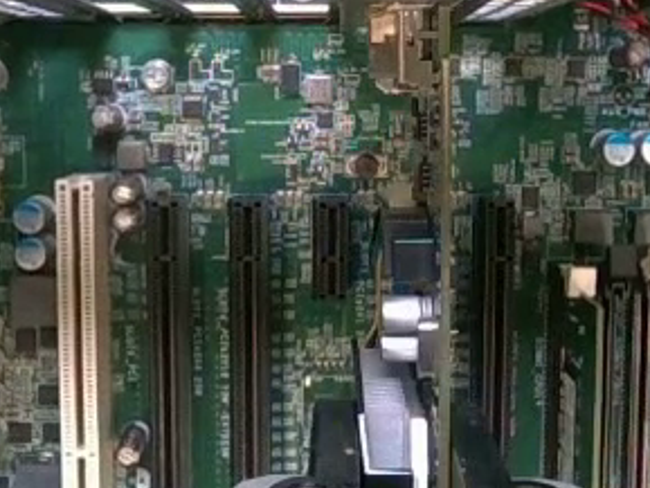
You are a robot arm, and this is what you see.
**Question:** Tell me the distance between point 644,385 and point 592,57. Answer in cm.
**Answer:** 8.5 centimeters

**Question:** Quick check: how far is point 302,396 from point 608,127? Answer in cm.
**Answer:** 10.4 centimeters

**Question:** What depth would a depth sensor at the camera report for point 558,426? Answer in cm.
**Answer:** 23.3 centimeters

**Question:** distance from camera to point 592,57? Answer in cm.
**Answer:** 21.9 centimeters

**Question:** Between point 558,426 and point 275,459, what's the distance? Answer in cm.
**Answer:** 7.4 centimeters

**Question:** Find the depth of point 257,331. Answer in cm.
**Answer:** 22.6 centimeters

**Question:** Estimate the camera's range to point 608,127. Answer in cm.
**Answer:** 22.2 centimeters

